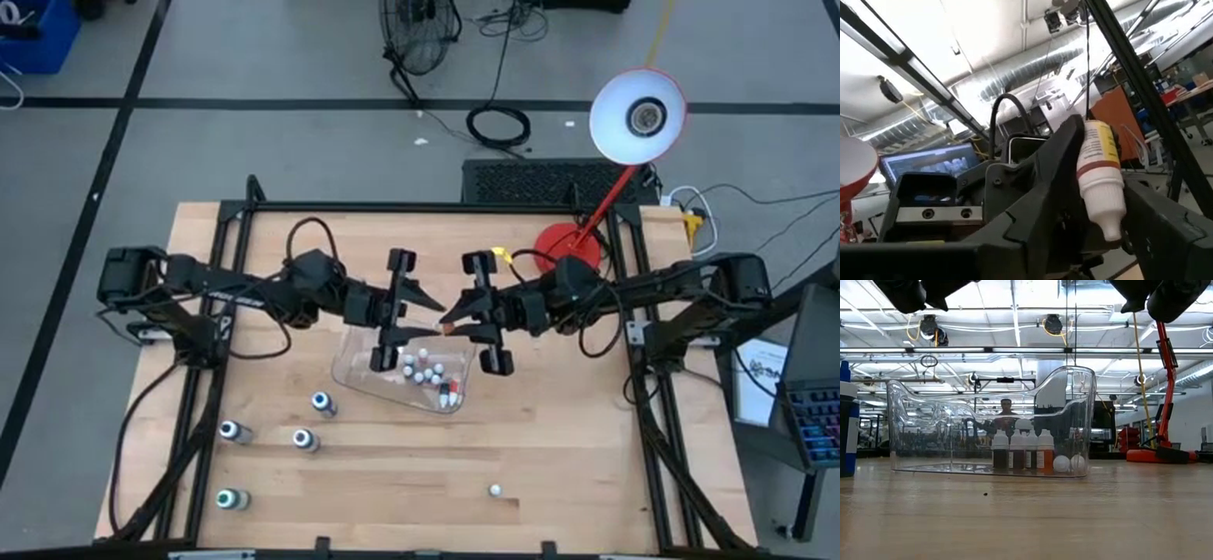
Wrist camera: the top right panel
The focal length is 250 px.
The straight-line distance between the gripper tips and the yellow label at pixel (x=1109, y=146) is 21 mm.
